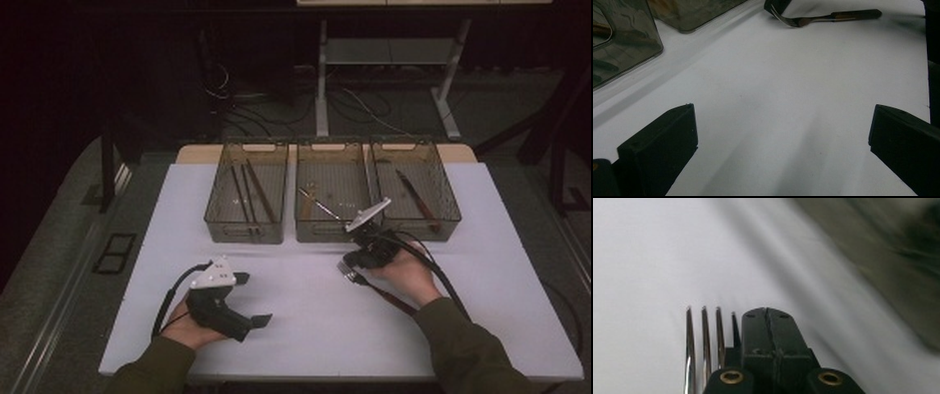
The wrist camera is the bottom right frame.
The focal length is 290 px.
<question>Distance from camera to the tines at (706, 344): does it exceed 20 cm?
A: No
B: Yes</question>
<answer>A</answer>
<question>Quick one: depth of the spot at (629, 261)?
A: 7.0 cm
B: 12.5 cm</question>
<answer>B</answer>
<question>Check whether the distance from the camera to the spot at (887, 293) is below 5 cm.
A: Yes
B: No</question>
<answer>B</answer>
